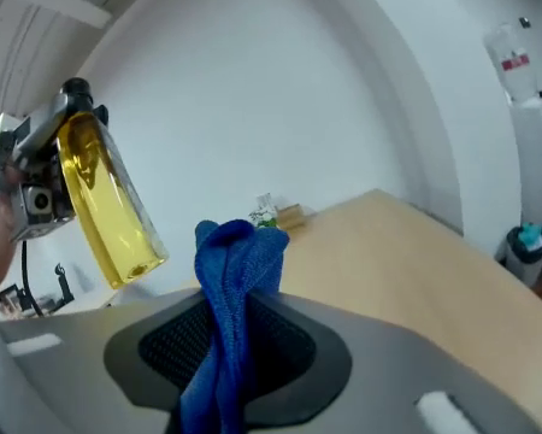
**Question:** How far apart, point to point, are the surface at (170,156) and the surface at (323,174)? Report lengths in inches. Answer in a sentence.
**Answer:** The distance separating the surface at (170,156) and the surface at (323,174) is roughly 35.1 inches.

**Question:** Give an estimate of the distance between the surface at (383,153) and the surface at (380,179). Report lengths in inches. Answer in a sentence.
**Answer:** The surface at (383,153) and the surface at (380,179) sit about 5.1 inches from each other.

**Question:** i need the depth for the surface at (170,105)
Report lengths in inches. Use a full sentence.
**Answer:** The distance from the camera to the surface at (170,105) comes out to 33.3 inches.

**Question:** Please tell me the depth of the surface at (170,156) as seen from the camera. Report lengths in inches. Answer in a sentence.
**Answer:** Measured from the camera, the surface at (170,156) is 37.5 inches away.

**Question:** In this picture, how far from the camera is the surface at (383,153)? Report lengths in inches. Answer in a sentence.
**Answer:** In camera coordinates, the surface at (383,153) has a depth of 33.8 inches.

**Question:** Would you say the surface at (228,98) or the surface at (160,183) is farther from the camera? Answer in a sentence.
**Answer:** Out of the surface at (228,98) and the surface at (160,183), the one further from the camera is the surface at (160,183).

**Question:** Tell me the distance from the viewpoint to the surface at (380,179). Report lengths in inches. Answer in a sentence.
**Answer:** Along the camera's viewing axis, the surface at (380,179) is 35.5 inches out.

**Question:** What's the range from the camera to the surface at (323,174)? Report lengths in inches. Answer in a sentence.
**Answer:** From the lens, the surface at (323,174) is about 36.4 inches away.

